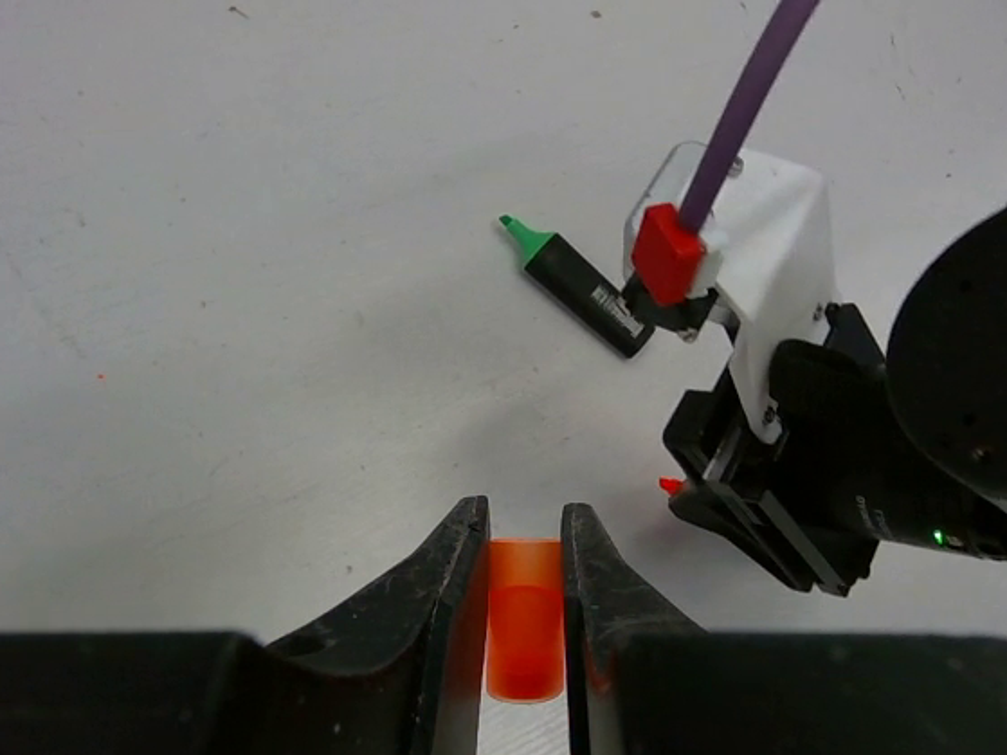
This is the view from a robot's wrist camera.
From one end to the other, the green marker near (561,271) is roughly 9.8 cm.
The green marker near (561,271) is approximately 2.5 cm in width.
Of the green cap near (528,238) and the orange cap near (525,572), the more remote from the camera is the green cap.
